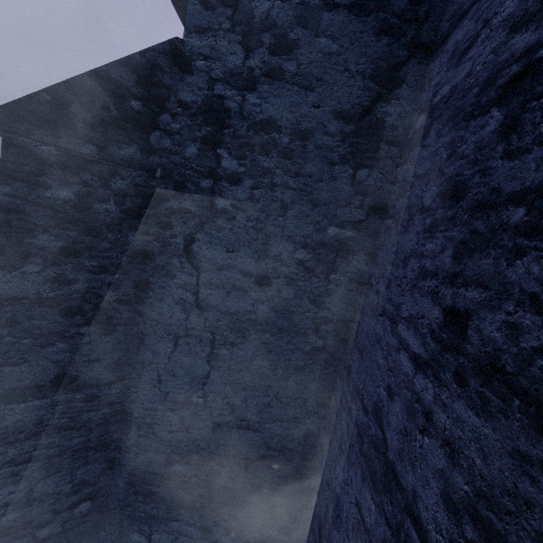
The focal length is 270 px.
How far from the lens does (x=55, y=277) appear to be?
259 cm

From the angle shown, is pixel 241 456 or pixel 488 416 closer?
pixel 488 416

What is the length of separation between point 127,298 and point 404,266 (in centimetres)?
282

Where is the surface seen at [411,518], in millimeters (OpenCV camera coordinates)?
(745, 1312, 1440)

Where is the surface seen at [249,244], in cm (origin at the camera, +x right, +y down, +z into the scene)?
(-24, -29, 296)

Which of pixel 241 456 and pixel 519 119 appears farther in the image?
pixel 241 456

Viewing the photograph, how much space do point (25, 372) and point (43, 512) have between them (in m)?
1.84

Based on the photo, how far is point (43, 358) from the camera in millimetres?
2715

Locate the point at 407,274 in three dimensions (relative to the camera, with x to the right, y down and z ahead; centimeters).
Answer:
(105, 2, 209)

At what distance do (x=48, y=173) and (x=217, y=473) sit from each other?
3.74 metres

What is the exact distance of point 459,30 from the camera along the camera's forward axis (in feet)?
7.15

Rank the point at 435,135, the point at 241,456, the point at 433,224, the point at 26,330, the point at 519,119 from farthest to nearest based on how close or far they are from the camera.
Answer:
the point at 241,456 → the point at 26,330 → the point at 435,135 → the point at 433,224 → the point at 519,119

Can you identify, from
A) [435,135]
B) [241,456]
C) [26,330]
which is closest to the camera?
[435,135]

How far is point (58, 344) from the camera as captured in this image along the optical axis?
2.76 m

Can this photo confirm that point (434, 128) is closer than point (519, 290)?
No

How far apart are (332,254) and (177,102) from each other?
223 cm

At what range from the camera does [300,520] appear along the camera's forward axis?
323cm

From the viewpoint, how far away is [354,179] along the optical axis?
9.21 feet

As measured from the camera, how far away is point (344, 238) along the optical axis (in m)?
2.90

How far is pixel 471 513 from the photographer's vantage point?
1.12 metres

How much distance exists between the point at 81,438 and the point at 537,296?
4226mm

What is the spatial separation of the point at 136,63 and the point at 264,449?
4289 mm

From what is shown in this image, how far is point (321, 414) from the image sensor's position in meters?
3.20
